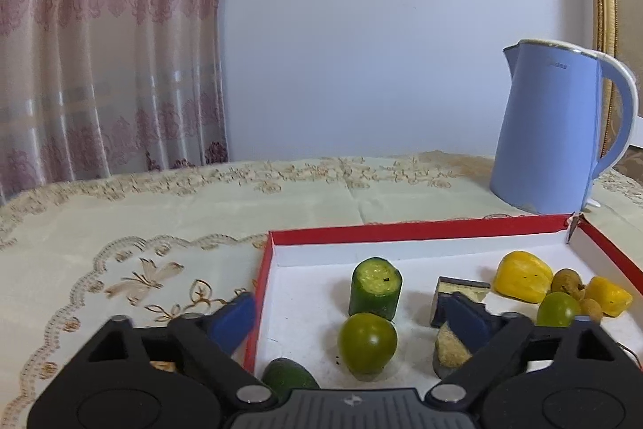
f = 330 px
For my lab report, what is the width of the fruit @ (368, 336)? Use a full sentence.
The fruit @ (368, 336) is approximately 1.3 in in width.

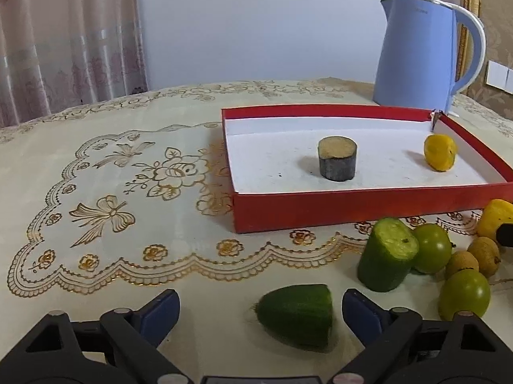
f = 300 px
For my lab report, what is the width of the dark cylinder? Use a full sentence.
The dark cylinder is approximately 1.3 in in width.

